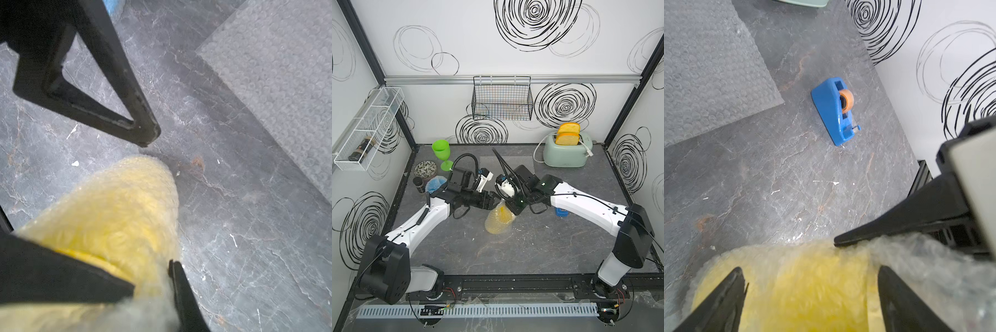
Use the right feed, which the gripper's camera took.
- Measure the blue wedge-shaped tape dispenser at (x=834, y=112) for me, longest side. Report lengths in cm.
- Approximately 11.6 centimetres.
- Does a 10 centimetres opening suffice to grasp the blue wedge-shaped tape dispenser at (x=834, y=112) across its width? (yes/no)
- Yes.
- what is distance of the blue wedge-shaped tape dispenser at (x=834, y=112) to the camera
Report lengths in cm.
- Approximately 35.4 centimetres.
